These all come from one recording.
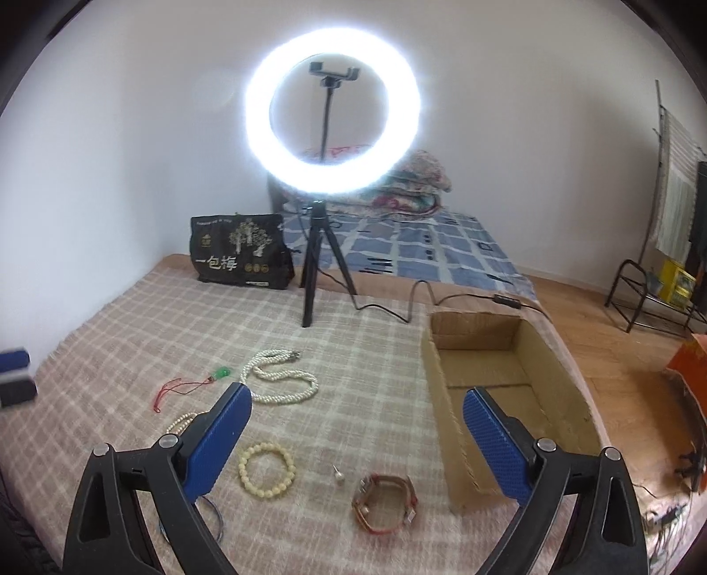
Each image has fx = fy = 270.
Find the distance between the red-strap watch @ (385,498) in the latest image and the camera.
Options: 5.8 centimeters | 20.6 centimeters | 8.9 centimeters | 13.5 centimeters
20.6 centimeters
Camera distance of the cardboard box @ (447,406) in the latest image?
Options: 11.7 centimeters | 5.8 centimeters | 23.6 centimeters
23.6 centimeters
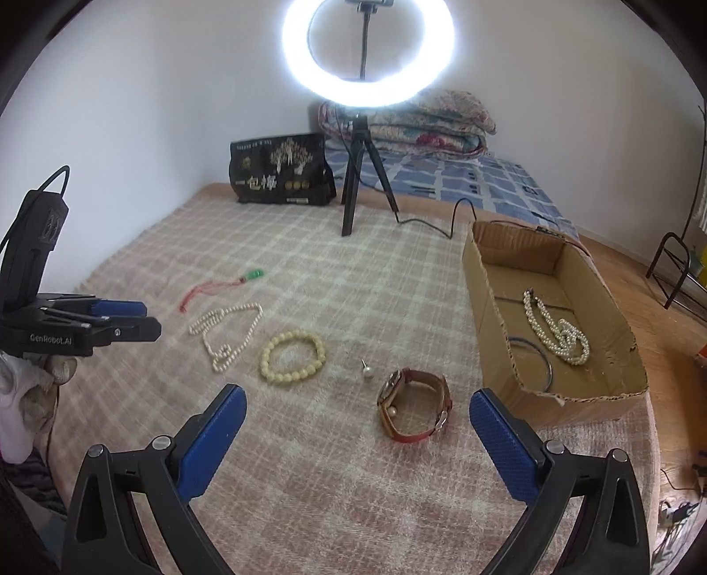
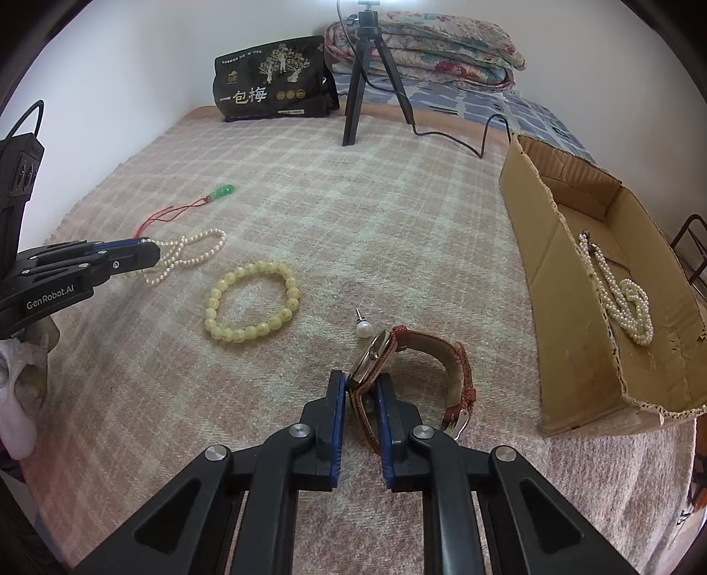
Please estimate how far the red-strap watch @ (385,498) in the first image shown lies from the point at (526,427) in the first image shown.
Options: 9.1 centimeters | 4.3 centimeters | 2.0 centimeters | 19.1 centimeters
19.1 centimeters
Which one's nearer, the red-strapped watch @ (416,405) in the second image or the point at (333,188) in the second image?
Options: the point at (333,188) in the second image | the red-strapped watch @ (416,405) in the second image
the red-strapped watch @ (416,405) in the second image
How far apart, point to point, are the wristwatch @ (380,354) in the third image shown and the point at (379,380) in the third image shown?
1.1 centimeters.
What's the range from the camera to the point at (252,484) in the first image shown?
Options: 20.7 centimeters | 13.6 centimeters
20.7 centimeters
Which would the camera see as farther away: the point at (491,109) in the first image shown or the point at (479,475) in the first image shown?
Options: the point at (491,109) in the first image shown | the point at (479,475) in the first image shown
the point at (491,109) in the first image shown
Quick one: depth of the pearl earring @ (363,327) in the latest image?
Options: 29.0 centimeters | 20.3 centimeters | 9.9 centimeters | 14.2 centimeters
14.2 centimeters
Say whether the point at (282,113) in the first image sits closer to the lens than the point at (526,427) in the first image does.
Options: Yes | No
No
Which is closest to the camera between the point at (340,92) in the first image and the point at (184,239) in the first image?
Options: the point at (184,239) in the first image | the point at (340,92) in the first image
the point at (184,239) in the first image
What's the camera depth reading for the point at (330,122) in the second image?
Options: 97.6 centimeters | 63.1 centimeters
97.6 centimeters
